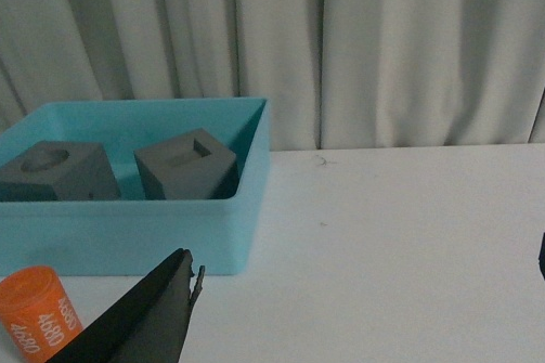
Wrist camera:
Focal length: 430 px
Answer farther or closer: relative to the camera, which way must the orange cylinder move to reach the slotted cube @ x=190, y=166?
Answer: farther
Does the slotted cube @ x=190, y=166 appear to the left or to the right of the orange cylinder in the frame?
Answer: right
If the blue box @ x=81, y=248 were slid to the slotted cube @ x=190, y=166, which way would it move in the image, down or up?
Answer: up
In the image, is the slotted cube @ x=190, y=166 up or down from the orange cylinder?
Answer: up
Looking at this image, is the gripper to the left of the blue box @ x=81, y=248? (Y/N)
Answer: N
